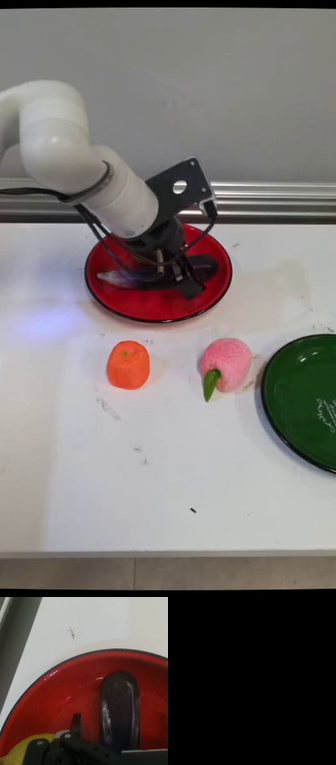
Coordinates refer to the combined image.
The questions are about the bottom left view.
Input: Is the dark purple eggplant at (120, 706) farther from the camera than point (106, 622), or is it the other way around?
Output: point (106, 622)
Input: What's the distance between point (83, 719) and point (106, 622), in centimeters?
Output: 12.2 cm
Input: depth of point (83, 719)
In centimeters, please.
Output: 23.8 cm
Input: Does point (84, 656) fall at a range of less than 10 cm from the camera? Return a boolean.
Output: false
